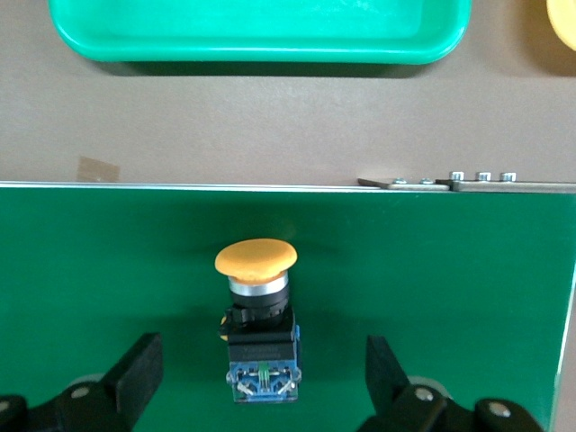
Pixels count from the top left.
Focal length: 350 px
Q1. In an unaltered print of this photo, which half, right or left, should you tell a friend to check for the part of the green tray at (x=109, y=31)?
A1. left

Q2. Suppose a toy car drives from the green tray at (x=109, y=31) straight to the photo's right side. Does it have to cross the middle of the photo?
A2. yes

